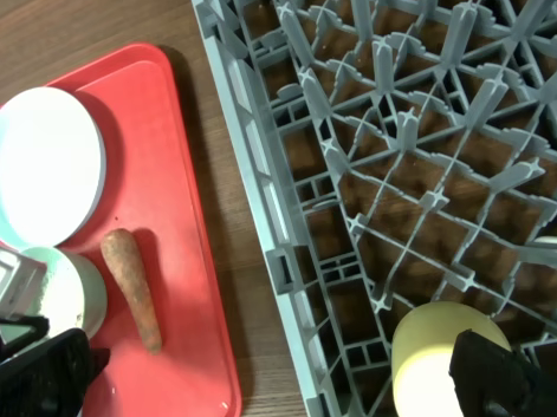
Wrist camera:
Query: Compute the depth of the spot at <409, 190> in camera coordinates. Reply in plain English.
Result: Roughly 322 millimeters.
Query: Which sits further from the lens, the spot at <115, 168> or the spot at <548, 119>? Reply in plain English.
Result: the spot at <115, 168>
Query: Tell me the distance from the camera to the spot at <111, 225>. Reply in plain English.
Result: It's about 407 millimeters away.
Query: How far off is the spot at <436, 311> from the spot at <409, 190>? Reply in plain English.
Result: The distance is about 109 millimeters.
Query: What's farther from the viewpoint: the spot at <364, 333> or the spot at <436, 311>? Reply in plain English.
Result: Farther: the spot at <364, 333>
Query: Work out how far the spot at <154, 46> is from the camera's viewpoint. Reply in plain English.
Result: Roughly 393 millimeters.
